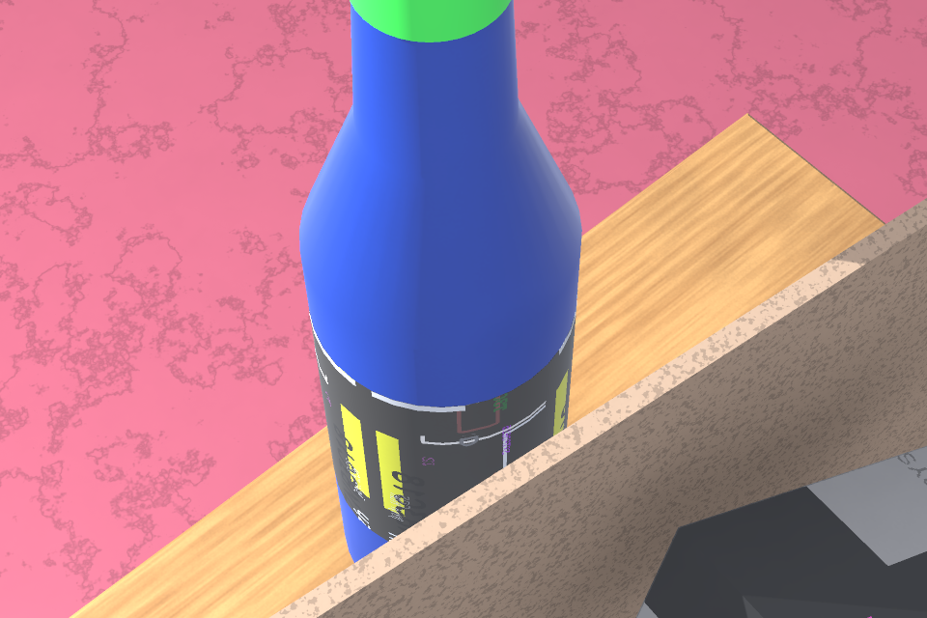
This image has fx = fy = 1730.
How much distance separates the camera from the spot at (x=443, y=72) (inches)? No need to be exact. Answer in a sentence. It's about 12 in away.
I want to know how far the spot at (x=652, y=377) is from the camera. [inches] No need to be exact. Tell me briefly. Estimated at 12 in.
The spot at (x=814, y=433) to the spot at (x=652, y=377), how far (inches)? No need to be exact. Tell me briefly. roughly 3 in
